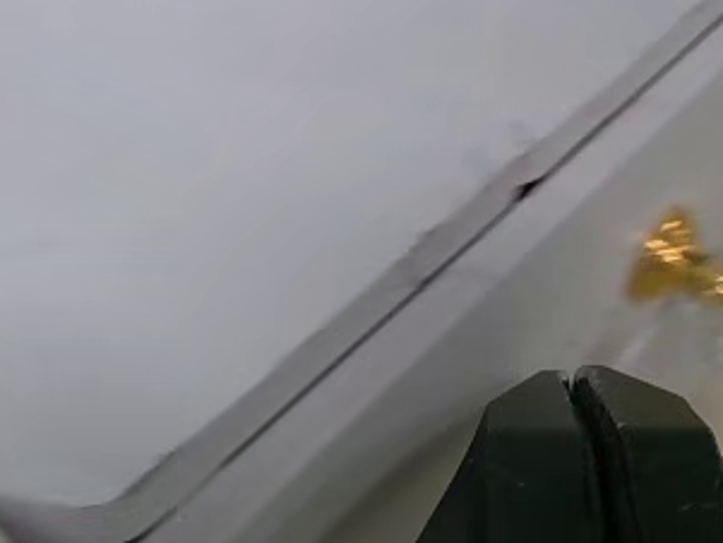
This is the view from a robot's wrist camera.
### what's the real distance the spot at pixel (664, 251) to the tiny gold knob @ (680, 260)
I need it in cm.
0.7 centimeters

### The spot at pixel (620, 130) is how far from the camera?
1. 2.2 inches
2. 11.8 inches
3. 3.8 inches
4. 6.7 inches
3

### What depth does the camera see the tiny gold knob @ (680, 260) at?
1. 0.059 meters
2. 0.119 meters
2

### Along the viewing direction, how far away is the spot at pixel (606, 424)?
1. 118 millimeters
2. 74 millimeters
2

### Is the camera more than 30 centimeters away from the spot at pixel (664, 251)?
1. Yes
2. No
2

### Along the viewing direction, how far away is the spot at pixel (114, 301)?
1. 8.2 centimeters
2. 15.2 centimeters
1

